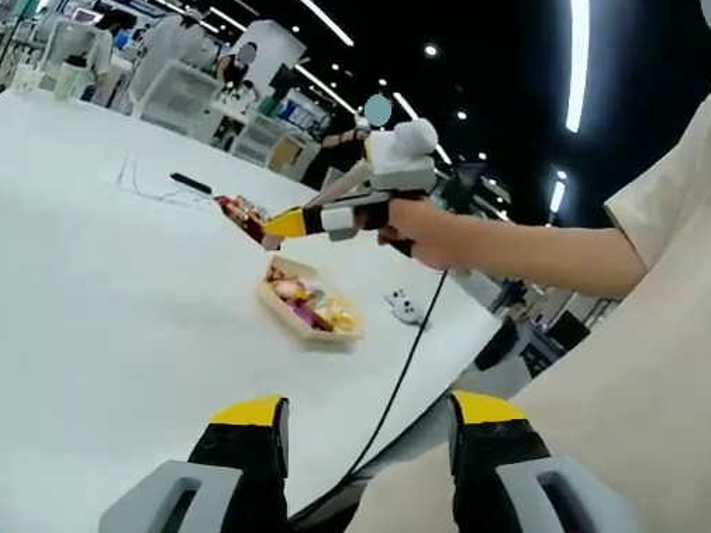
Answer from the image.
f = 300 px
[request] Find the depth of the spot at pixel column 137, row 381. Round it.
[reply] 21 cm
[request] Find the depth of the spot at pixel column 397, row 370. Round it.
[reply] 53 cm
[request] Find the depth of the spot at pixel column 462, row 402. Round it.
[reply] 10 cm
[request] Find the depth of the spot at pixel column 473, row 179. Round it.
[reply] 204 cm
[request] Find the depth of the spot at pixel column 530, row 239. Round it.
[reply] 27 cm
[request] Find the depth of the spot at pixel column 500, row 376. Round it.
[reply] 57 cm
